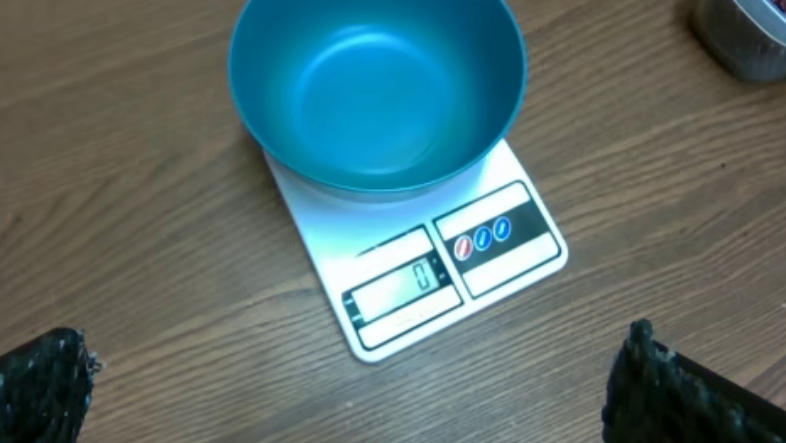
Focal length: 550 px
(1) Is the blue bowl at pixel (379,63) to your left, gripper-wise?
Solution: No
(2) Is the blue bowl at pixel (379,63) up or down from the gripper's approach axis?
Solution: Down
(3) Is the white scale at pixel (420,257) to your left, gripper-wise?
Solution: No
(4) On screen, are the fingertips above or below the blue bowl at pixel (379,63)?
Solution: Below
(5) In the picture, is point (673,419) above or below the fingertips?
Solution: Below
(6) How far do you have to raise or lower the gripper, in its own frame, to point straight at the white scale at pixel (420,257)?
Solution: 13.1 cm down
